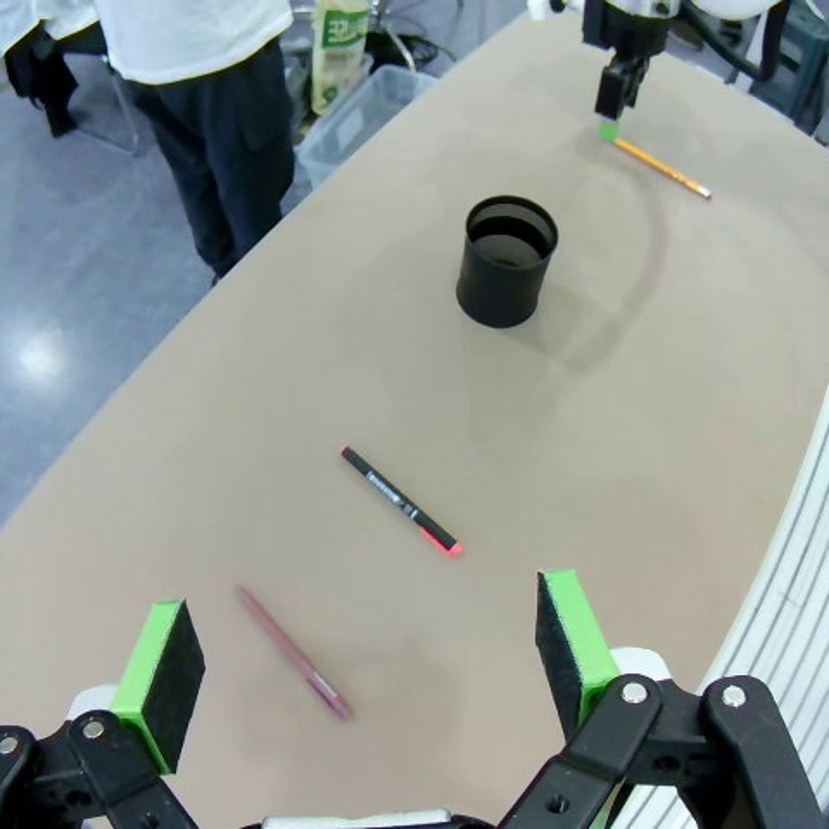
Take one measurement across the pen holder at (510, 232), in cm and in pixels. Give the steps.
True size: about 7.3 cm
Opposite edges: (464, 248), (543, 274)
Size in the image = sqrt((543 - 464)^2 + (274 - 248)^2) = 83 px
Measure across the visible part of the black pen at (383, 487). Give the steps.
True size: about 13.3 cm
Opposite edges: (342, 452), (458, 553)
Size in the image = sqrt((458 - 342)^2 + (553 - 452)^2) = 154 px
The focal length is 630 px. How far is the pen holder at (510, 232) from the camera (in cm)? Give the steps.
Depth = focal length * true size / size in the image = 630 * 7.3 / 83 = 55.4 cm
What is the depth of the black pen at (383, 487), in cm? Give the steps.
Depth = focal length * true size / size in the image = 630 * 13.3 / 154 = 54.4 cm
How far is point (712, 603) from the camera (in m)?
0.482
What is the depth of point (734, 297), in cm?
59.6
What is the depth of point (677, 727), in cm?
9.6
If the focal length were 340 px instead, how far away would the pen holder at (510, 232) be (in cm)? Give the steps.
Depth = focal length * true size / size in the image = 340 * 7.3 / 83 = 29.9 cm
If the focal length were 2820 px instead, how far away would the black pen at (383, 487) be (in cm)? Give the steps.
Depth = focal length * true size / size in the image = 2820 * 13.3 / 154 = 243.5 cm
